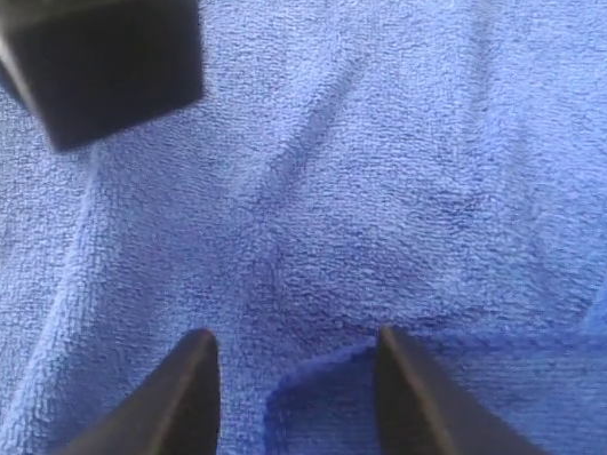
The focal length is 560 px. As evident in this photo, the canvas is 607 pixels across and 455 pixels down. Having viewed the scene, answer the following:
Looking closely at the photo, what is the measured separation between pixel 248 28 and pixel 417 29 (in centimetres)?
4.8

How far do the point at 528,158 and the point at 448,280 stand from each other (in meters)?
0.04

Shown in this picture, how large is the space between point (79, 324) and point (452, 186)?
9.5 cm

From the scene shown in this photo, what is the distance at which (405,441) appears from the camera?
0.310 ft

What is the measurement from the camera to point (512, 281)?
0.411ft

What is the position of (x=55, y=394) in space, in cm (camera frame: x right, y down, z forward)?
(-5.6, 3.8, 12.8)

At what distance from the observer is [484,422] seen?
0.266ft

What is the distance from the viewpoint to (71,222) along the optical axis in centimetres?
15.1

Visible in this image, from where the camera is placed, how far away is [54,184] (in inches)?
6.13

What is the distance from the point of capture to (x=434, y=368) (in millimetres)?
97

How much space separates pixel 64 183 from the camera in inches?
6.12

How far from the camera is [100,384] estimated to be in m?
0.13

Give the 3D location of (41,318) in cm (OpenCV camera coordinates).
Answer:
(-6.7, 2.3, 14.3)

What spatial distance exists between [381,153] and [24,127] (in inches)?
4.09

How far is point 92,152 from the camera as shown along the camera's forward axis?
6.10 inches

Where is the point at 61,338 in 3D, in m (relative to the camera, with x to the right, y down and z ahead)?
(-0.058, 0.026, 0.133)

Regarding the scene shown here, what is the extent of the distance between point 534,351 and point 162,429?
78 mm

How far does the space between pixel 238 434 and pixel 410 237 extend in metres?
0.06
